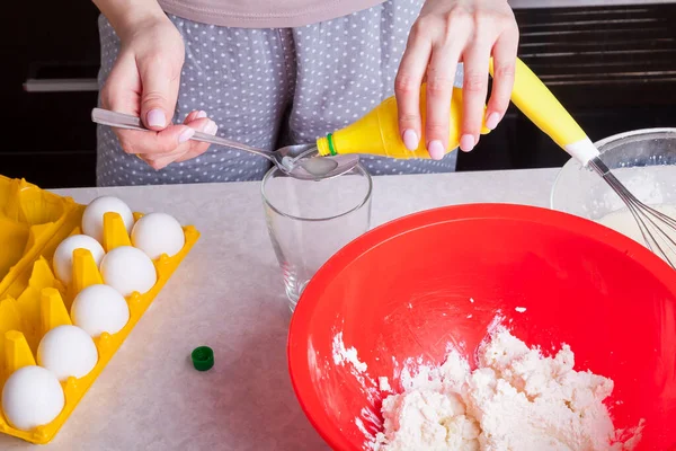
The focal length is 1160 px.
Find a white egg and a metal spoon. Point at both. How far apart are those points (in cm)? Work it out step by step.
White egg: at (68, 352), depth: about 84.1 cm
Metal spoon: at (281, 158), depth: about 90.0 cm
Gap in the image plane: about 21.0 cm
Depth gap = 90.0 - 84.1 = 5.9 cm
Straight-line distance = sqrt(gap in the image plane^2 + depth gap^2) = sqrt(21.0^2 + 5.9^2) = 21.8 cm
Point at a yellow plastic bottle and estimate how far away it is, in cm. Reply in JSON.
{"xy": [389, 133], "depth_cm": 82.0}
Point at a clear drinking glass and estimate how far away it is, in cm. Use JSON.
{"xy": [313, 221], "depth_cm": 85.5}
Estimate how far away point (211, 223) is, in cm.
100.4
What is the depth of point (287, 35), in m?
1.040
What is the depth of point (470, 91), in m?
0.810
